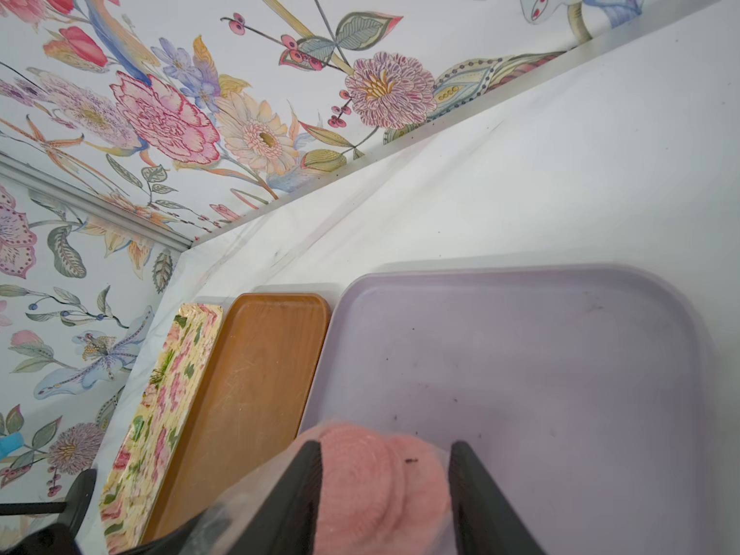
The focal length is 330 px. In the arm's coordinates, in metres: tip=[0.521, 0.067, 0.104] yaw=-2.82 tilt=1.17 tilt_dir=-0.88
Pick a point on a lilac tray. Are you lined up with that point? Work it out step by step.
Lilac tray: at (549, 365)
Where the gripper would land, going straight down: (506, 479)
Error right in the image ≈ 0.030 m
Error up in the image ≈ 0.044 m
Image right, in the arm's axes = (cos(yaw), sin(yaw)) = (cos(-2.82), sin(-2.82)) = (-0.949, -0.316)
Image up, in the arm's axes = (-sin(yaw), cos(yaw)) = (0.316, -0.949)
Move = error right · image right + error up · image up = 0.030 · (-0.949, -0.316) + 0.044 · (0.316, -0.949) = (-0.015, -0.051) m
New position = tip + move = (0.521, 0.067) + (-0.015, -0.051) = (0.506, 0.016) m
Length of the move = √((-0.015)² + (-0.051)²) = 0.053 m
Lined up (within 0.02 m)? 0.053 ≥ 0.02, so no
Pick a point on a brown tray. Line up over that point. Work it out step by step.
Brown tray: at (245, 415)
Where the gripper would land, going straight down: (506, 479)
Error right in the image ≈ -0.256 m
Error up in the image ≈ 0.056 m
Image right, in the arm's axes = (cos(yaw), sin(yaw)) = (cos(-2.82), sin(-2.82)) = (-0.949, -0.316)
Image up, in the arm's axes = (-sin(yaw), cos(yaw)) = (0.316, -0.949)
Move = error right · image right + error up · image up = -0.256 · (-0.949, -0.316) + 0.056 · (0.316, -0.949) = (0.261, 0.028) m
New position = tip + move = (0.521, 0.067) + (0.261, 0.028) = (0.782, 0.095) m
Length of the move = √(0.261² + 0.028²) = 0.262 m
Lined up before the move (within 0.02 m)? 0.262 ≥ 0.02, so no
